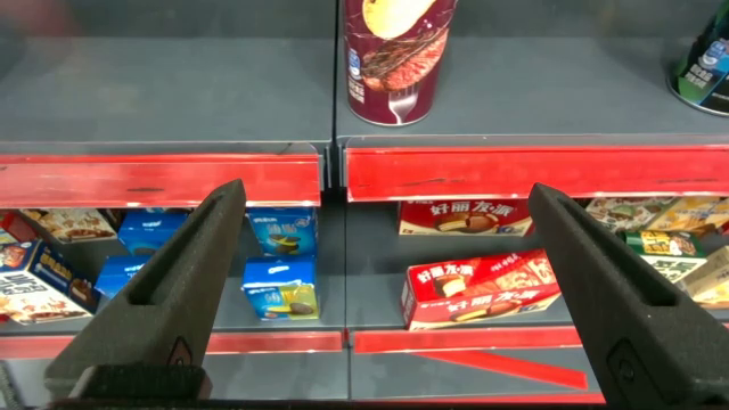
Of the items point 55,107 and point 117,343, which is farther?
point 55,107

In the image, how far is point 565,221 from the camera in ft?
0.34

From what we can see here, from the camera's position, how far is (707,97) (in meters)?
0.26

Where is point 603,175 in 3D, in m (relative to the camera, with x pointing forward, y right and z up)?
(0.257, 0.168, 0.020)

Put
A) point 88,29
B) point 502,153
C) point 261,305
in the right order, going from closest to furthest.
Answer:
point 502,153 → point 88,29 → point 261,305

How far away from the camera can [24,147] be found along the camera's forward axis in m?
0.24

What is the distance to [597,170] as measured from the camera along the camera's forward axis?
25.6 cm

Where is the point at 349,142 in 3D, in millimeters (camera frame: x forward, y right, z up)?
(256, -9, 42)

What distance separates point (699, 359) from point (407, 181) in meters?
0.20

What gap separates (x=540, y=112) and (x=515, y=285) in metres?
0.26

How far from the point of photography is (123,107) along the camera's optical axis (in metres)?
0.27

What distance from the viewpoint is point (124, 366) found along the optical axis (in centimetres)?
6.2

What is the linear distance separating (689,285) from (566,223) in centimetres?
57.9

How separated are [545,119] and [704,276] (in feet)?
1.37

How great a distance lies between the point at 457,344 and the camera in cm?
51.8

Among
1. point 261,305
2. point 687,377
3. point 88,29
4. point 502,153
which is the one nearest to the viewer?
point 687,377

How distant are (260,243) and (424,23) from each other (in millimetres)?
373

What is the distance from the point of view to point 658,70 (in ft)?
0.97

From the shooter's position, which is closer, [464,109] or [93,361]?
[93,361]

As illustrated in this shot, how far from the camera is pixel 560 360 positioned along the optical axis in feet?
2.41

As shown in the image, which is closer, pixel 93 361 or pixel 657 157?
pixel 93 361

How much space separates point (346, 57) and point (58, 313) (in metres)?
0.50

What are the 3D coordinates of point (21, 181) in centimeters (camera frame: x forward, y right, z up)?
(24.1, -22.2, 1.5)
